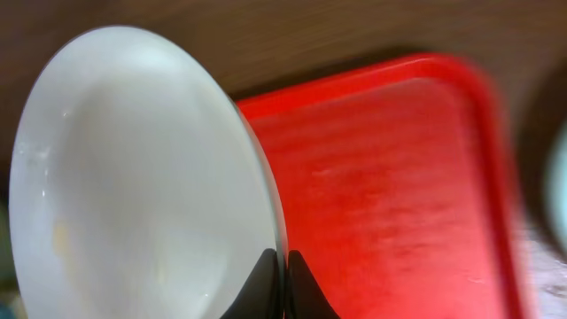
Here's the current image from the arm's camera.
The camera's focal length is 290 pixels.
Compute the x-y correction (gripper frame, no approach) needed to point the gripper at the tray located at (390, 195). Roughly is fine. You'd move 9 cm to the right and 5 cm down.
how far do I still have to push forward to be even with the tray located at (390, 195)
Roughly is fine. Roughly 13 cm ahead of the tips.
